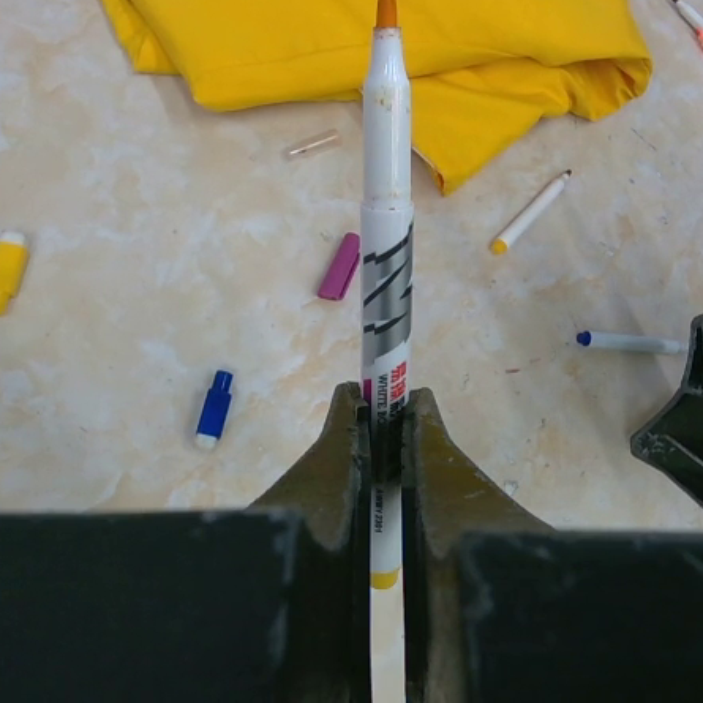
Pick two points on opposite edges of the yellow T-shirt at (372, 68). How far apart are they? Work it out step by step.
Physical span: about 31.9 cm
Edges: (136, 68), (650, 68)
Span in the image = 650 - 136 = 514 px
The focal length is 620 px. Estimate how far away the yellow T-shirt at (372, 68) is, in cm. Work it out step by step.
Distance from the camera = focal length * physical span / span in the image = 620 * 31.9 / 514 = 38.5 cm
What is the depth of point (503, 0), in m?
0.36
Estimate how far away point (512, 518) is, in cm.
7.6
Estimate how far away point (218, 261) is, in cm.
33.4
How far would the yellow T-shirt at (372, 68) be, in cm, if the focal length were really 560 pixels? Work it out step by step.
Distance from the camera = focal length * physical span / span in the image = 560 * 31.9 / 514 = 34.8 cm
